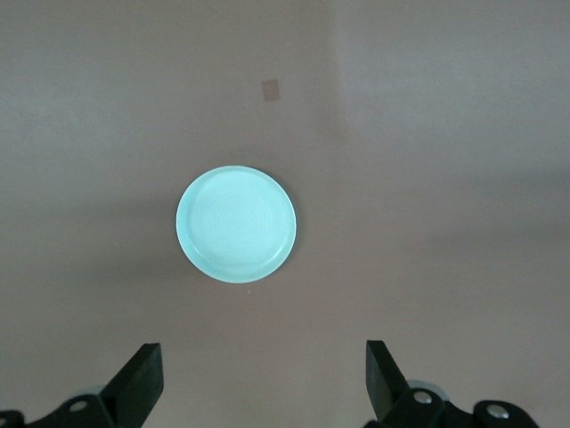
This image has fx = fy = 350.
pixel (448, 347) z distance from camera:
0.60 m
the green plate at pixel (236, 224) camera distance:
0.54 m
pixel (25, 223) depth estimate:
0.54 m
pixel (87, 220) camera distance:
0.54 m
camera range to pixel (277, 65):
0.49 m
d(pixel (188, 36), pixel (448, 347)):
0.65 m
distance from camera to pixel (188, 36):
0.48 m
